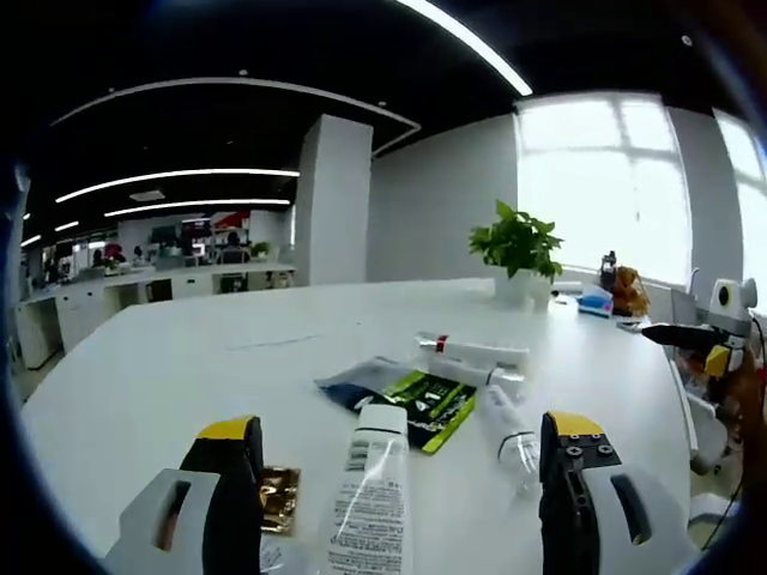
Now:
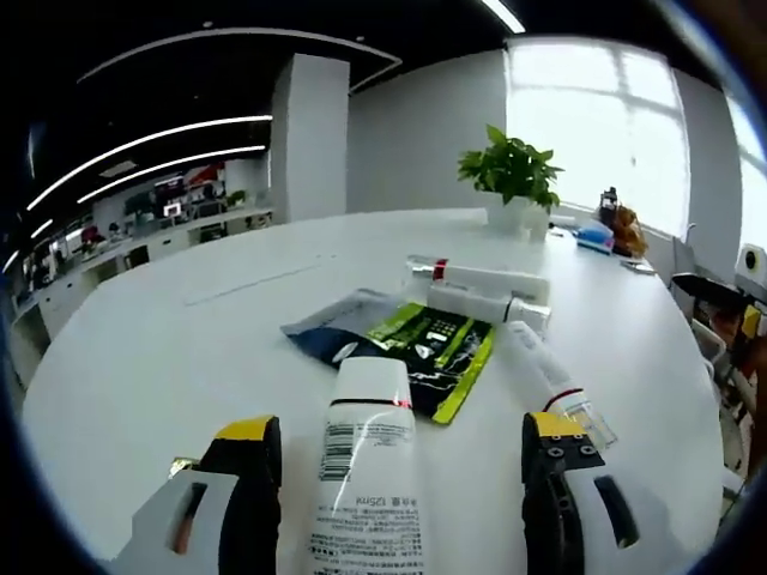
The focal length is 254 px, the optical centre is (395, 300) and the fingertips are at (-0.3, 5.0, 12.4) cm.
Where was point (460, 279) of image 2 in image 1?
[456, 353]
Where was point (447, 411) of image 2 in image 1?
[434, 445]
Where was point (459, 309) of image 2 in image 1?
[452, 376]
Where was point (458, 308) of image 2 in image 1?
[452, 375]
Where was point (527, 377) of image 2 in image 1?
[492, 424]
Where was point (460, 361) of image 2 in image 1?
[449, 414]
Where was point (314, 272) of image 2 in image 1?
[338, 338]
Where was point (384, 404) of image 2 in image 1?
[389, 431]
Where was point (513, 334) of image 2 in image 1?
[487, 395]
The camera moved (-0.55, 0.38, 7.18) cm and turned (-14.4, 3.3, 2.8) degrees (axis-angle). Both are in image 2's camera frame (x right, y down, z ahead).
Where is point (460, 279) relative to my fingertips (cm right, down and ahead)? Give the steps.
In image 1: (456, 353)
Lens distortion: small
Corrected for the turn = (456, 353) rotated by (14.4, -3.3, -2.8) degrees = (441, 286)
Disparity in x = 441 - 460 = -19 px
Pixels from centre = 441 - 395 = 46 px
Depth = (focal length × move right - pixels from centre × move ahead) / disparity = (254 × (-0.55) - 46 × 7.18) / (-19) = (-139.7 - 330.28) / (-19) = -469.98 / (-19) = 24.7 cm
Right of the camera ≈ 6.5 cm
Down from the camera ≈ -2.1 cm
From the fingertips = (right, down, depth) - fingertips = (6.5, -2.1, 24.7) - (-0.3, 5.0, 12.4) = (6.8, -7.1, 12.3) cm
Would the fingertips close on that exact spot? no
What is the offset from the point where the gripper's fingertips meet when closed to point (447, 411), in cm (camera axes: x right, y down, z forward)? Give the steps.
In image 1: (434, 445)
Lens distortion: too large to triangulate
Depth ≈ 13.3 cm
Right of the camera ≈ 3.0 cm
Down from the camera ≈ 6.3 cm
From the fingertips = (right, down, depth) - fingertips = (3.0, 6.3, 13.3) - (-0.3, 5.0, 12.4) = (3.3, 1.3, 0.9) cm
Would the fingertips close on that exact spot? maybe
